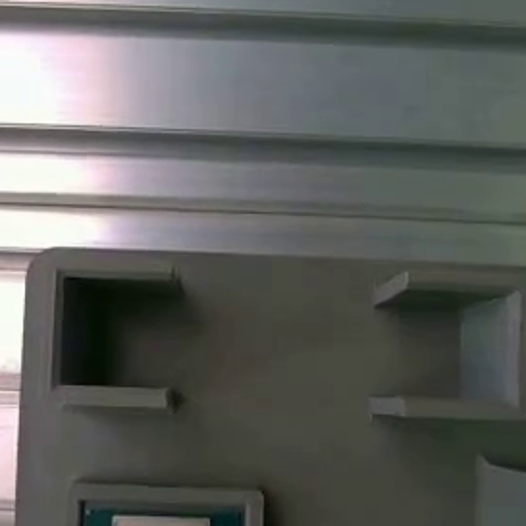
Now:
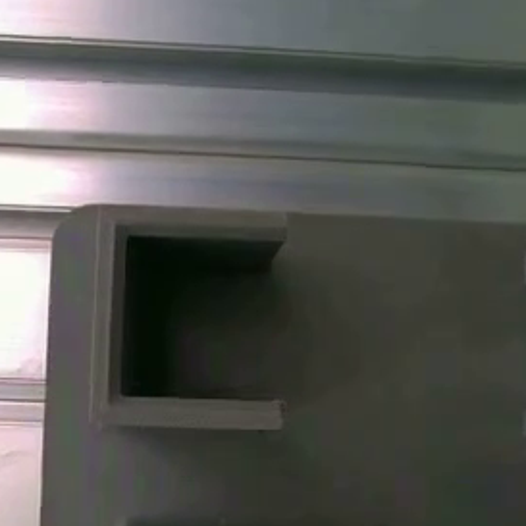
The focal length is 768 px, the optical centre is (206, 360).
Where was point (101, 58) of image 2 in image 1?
[63, 138]
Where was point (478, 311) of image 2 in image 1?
[337, 323]
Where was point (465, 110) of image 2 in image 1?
[333, 173]
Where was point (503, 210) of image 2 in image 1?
[361, 248]
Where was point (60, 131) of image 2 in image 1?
[33, 193]
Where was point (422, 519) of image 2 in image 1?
[293, 476]
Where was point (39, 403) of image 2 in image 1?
[16, 391]
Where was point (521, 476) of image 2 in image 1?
[367, 445]
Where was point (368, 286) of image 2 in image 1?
[255, 305]
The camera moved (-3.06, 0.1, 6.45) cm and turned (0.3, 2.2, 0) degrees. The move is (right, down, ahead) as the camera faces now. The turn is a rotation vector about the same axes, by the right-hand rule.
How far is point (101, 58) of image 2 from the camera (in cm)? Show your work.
In image 1: (63, 138)
Lens distortion: small
Without the rotation = (63, 138) rotated by (-0.3, -2.2, 0) degrees = (32, 141)
Shift in y = 141 - 58 = 83 px
Pixels from centre = 141 - 360 = -219 px
Depth = (focal length · move down - pixels from centre · move ahead) / shift = (768 · 0.1 - (-219) · 6.45) / 83 = (76.8 - (-1412.55)) / 83 = 1489.35 / 83 = 17.9 cm
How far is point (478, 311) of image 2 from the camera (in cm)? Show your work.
In image 1: (337, 323)
Lens distortion: small
Without the rotation = (337, 323) rotated by (-0.3, -2.2, 0) degrees = (307, 327)
Shift in x = 307 - 478 = -171 px
Pixels from centre = 307 - 206 = 101 px
Depth = (focal length · move right - pixels from centre · move ahead) / shift = (768 · (-3.06) - 101 · 6.45) / (-171) = (-2350.08 - 651.45) / (-171) = -3001.53 / (-171) = 17.6 cm
